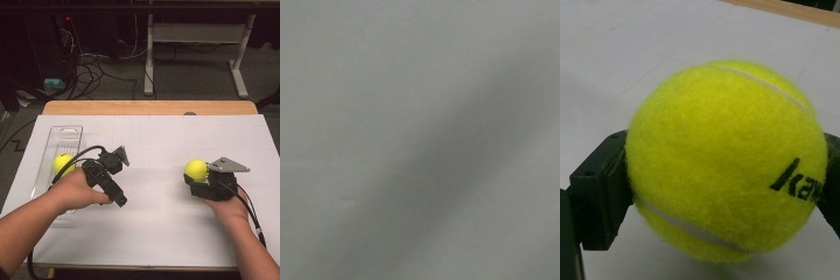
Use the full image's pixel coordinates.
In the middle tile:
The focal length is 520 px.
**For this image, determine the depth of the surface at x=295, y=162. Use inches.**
6.7 in

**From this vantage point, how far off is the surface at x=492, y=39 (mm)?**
158 mm

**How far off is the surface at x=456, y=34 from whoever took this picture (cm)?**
15.8 cm

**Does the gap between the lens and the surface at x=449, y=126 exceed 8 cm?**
Yes

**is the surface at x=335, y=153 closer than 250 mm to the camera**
Yes

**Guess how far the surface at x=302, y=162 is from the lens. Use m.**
0.170 m

